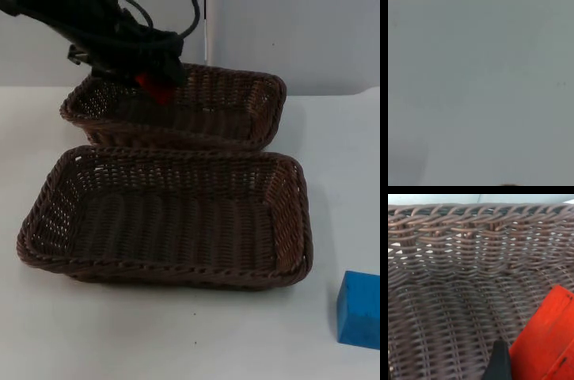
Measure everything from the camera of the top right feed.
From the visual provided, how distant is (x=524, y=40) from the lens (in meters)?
0.518

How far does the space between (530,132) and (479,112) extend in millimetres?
47

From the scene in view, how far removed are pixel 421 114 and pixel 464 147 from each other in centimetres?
4.9

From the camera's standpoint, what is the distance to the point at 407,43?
533mm

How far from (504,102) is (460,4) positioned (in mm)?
125

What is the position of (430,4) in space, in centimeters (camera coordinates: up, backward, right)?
(8.5, -56.0, -4.8)

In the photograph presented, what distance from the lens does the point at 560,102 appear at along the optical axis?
47.3 centimetres

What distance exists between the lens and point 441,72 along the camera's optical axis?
50.6 cm

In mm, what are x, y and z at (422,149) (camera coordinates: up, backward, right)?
(-43, -462, -44)

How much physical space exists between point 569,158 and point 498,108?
0.074 m

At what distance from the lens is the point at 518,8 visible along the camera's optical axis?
54.4 centimetres

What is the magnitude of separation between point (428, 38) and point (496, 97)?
0.094m

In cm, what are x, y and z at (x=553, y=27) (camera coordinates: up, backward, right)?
(6.0, -52.5, 6.6)

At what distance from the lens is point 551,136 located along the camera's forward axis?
1.489 ft

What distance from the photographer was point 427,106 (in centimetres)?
48.7

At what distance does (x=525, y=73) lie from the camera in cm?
49.5

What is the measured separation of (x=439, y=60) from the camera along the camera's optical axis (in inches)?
20.30

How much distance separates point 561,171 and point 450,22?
0.613ft
